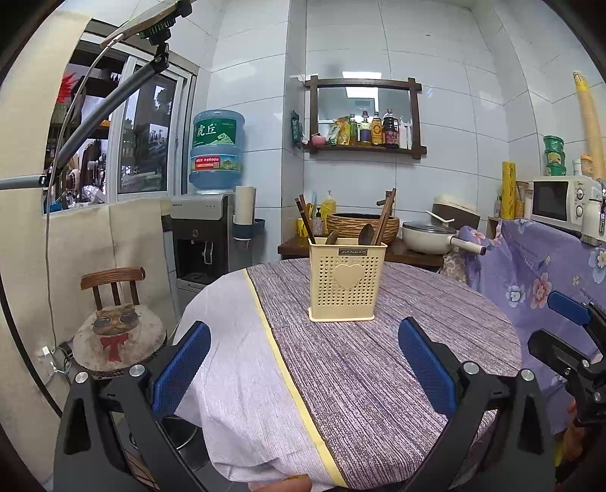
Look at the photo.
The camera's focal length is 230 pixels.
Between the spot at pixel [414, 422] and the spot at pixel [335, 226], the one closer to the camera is the spot at pixel [414, 422].
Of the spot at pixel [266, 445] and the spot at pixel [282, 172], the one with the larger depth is the spot at pixel [282, 172].
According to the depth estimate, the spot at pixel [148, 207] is 86.0cm from the camera.
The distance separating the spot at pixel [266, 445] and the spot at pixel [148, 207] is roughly 103.4cm.
